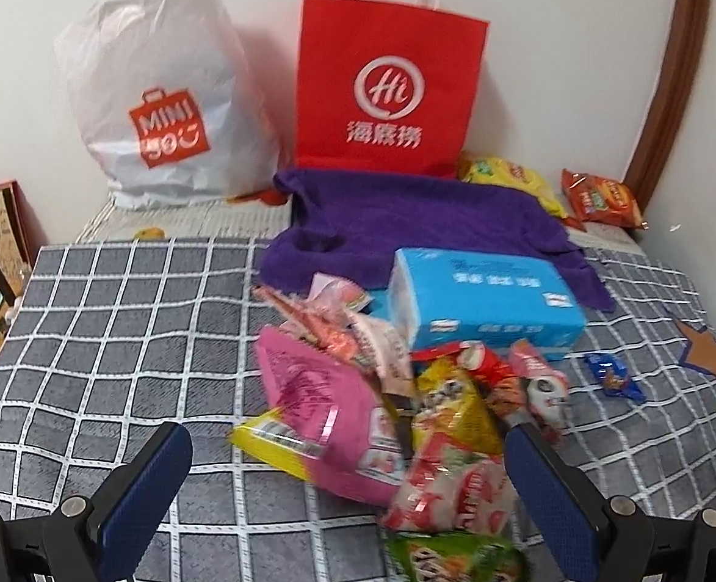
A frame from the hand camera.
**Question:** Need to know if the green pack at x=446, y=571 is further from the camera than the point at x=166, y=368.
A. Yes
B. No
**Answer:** B.

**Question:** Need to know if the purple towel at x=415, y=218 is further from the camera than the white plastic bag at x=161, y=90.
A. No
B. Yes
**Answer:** B.

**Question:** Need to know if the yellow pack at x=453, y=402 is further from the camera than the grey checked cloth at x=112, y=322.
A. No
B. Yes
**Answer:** A.

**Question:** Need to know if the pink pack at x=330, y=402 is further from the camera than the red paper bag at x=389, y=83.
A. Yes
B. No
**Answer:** B.

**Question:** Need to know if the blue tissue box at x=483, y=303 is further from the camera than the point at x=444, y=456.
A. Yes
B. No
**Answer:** A.

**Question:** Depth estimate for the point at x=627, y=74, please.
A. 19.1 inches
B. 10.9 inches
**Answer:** A.

